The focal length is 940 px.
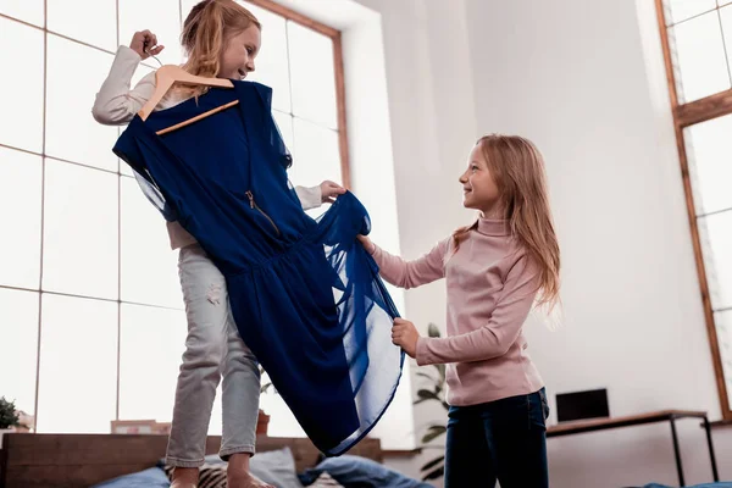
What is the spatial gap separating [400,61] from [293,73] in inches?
27.4

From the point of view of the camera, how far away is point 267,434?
15.3 feet

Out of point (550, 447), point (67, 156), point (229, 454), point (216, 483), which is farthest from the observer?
point (550, 447)

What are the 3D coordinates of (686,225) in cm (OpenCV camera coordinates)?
(174, -10, 510)

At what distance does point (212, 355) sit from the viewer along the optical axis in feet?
6.49

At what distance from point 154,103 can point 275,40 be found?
3.41 m

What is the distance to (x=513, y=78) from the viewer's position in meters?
5.90

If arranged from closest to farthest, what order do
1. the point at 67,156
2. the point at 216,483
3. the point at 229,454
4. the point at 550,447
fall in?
the point at 229,454, the point at 216,483, the point at 67,156, the point at 550,447

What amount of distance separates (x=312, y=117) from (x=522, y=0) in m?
1.58

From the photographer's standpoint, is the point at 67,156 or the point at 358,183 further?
the point at 358,183

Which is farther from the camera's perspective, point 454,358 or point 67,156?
point 67,156

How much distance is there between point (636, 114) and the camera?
5.26 metres

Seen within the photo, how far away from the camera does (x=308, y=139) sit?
5.48m

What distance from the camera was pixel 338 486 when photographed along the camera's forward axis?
4020mm

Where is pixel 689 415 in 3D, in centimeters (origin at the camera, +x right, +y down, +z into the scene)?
(156, 83, 452)

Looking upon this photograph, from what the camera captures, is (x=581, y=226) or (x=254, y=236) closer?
(x=254, y=236)

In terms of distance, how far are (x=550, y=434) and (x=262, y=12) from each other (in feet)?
9.34

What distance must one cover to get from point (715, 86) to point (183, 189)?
4017 mm

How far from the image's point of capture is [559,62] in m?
5.68

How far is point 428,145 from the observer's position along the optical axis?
573 cm

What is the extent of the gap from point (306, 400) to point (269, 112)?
70 centimetres

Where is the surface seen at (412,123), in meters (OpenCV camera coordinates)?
(0.28, -0.73, 5.69)

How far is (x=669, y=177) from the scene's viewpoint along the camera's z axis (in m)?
5.12
